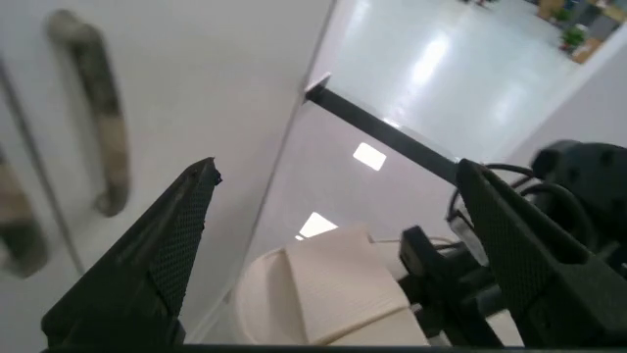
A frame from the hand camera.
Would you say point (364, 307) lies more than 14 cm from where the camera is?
yep
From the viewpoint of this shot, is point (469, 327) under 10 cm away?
nope
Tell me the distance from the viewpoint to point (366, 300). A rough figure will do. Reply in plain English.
The distance from the camera to point (366, 300) is 24 cm.
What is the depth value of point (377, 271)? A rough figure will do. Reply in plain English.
The distance between the lens and point (377, 271) is 26 cm.
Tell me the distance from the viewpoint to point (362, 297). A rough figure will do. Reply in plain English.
The depth of point (362, 297) is 24 cm.
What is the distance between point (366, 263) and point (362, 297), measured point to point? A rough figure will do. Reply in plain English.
The distance from point (366, 263) to point (362, 297) is 3 cm.
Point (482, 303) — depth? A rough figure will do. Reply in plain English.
Looking through the camera, point (482, 303) is about 23 cm away.
